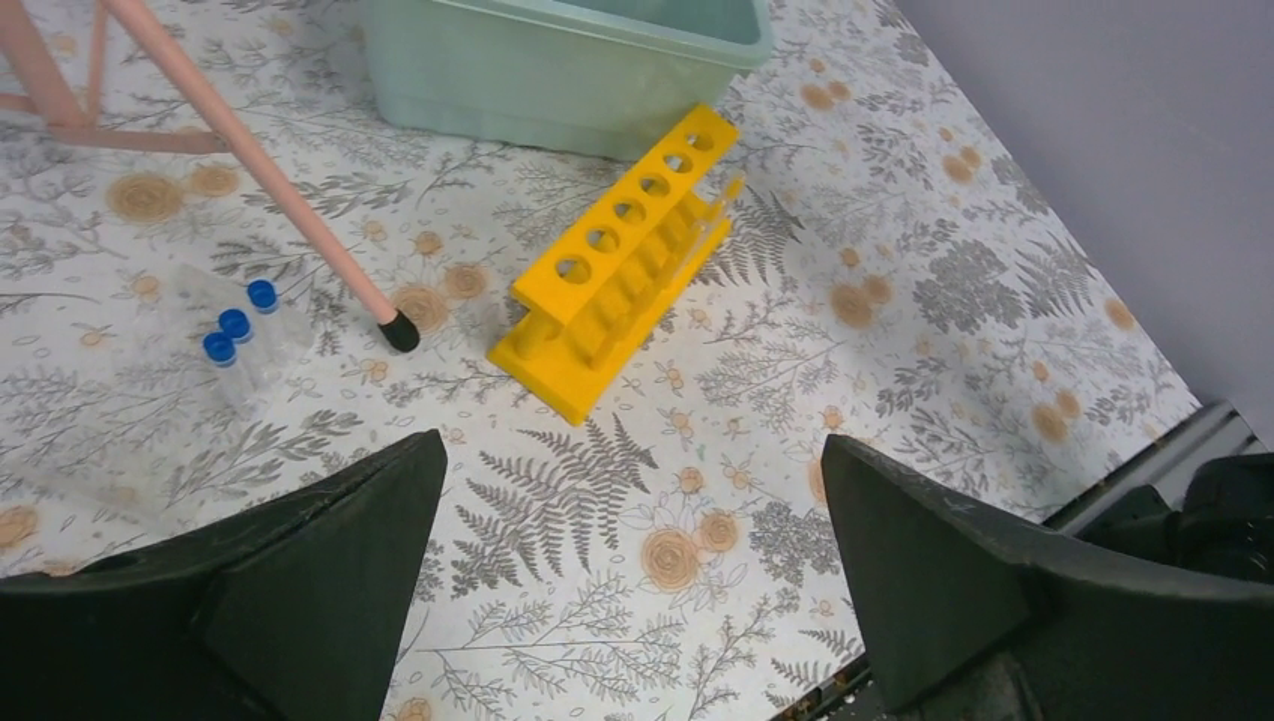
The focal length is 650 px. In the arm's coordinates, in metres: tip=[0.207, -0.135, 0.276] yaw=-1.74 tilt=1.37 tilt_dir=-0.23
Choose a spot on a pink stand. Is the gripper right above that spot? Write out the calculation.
Pink stand: at (45, 101)
Where the gripper would land: (488, 603)
Gap right in the image: about -0.271 m
Gap up in the image: about 0.233 m
Image right, in the arm's axes = (cos(yaw), sin(yaw)) = (cos(-1.74), sin(-1.74)) = (-0.168, -0.986)
Image up, in the arm's axes = (-sin(yaw), cos(yaw)) = (0.986, -0.168)
Move = gap right * image right + gap up * image up = -0.271 * (-0.168, -0.986) + 0.233 * (0.986, -0.168) = (0.275, 0.228) m
Goal = tip + move = (0.207, -0.135) + (0.275, 0.228) = (0.482, 0.093) m
Length of the move = sqrt(0.275^2 + 0.228^2) = 0.357 m
Lined up (within 0.02 m)? 0.357 >= 0.02, so no
